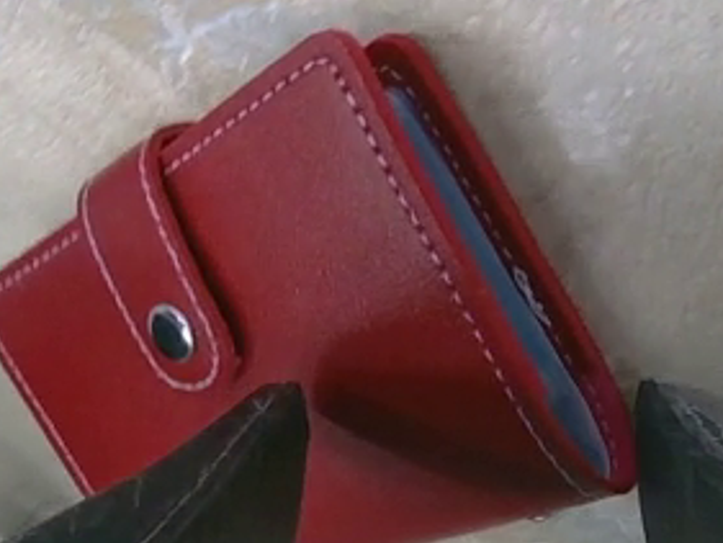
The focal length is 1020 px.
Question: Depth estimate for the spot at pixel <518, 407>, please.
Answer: Somewhere near 13.8 centimeters.

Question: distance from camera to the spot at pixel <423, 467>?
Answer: The camera is 15.2 centimeters from the spot at pixel <423, 467>.

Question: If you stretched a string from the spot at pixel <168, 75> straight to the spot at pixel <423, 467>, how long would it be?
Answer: About 8.1 centimeters.

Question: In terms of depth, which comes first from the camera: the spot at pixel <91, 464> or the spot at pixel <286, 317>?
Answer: Should be the spot at pixel <286, 317>.

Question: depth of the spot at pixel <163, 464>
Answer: Around 11.2 centimeters.

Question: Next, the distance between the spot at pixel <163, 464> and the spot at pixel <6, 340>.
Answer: roughly 9.4 centimeters

